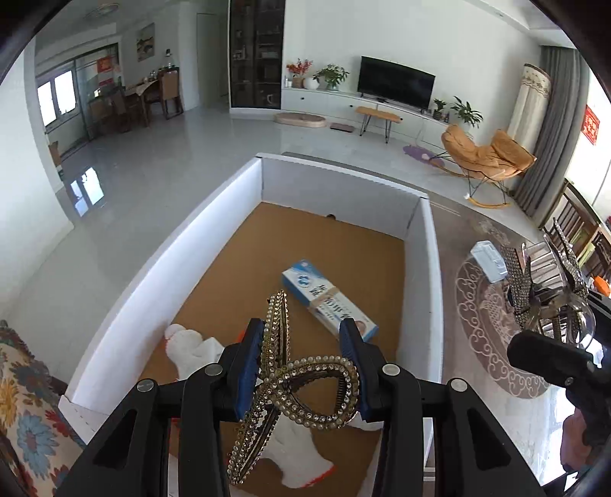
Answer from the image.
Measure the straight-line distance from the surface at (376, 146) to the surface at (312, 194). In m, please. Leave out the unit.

2.17

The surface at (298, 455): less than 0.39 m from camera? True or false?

true

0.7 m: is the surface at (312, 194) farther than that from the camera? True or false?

false

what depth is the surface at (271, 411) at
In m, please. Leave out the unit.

0.09

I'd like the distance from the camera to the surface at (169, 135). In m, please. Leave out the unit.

2.41

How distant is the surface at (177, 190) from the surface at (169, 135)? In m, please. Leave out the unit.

1.64

